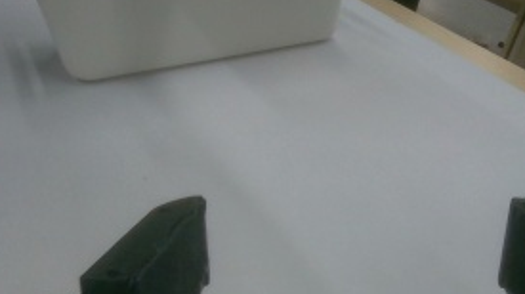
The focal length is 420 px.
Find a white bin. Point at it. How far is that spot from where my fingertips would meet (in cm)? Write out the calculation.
Where the fingertips would meet: at (348, 224), depth ≈ 11.2 cm
White bin: at (140, 16), depth ≈ 31.9 cm
Ahead = object depth - fingertip depth = 31.9 - 11.2 = 20.7 cm
Right of the fingertips ≈ -14.5 cm
Down from the fingertips ≈ -14.6 cm
Total distance = sqrt(ahead^2 + right^2 + down^2) = sqrt(20.7^2 + (-14.5)^2 + (-14.6)^2) = 29.2 cm
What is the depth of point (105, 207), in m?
0.243
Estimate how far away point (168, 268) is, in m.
0.076
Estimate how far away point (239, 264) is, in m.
0.222
